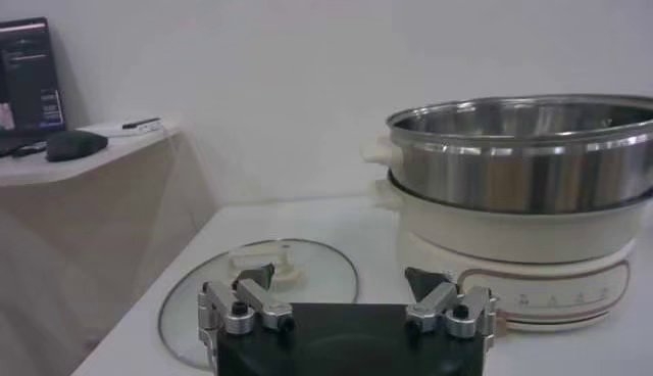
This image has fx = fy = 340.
Out of the surface at column 505, row 271 and the surface at column 553, row 107, closest to the camera is the surface at column 505, row 271.
The surface at column 565, row 314 lies at roughly 34.5 cm from the camera.
In this image, the depth of the surface at column 342, row 160 is roughly 77.8 cm.
The depth of the surface at column 102, row 245 is 90.4 cm.
